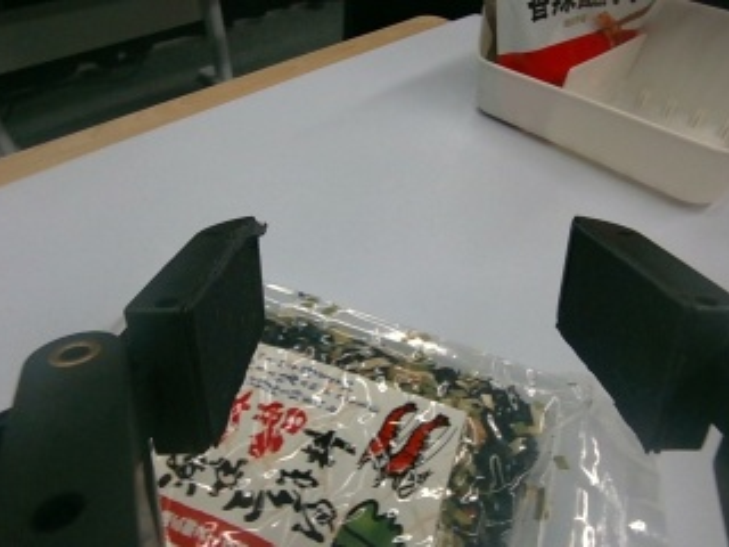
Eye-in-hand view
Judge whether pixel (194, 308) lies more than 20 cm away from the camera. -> no
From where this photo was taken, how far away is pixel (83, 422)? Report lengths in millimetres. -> 62 mm.
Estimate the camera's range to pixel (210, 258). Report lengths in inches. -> About 3.6 in.
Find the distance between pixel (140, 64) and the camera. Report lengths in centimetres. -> About 199.2 cm.
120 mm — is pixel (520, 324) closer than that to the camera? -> no
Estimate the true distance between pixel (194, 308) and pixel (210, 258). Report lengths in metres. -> Approximately 0.017 m.
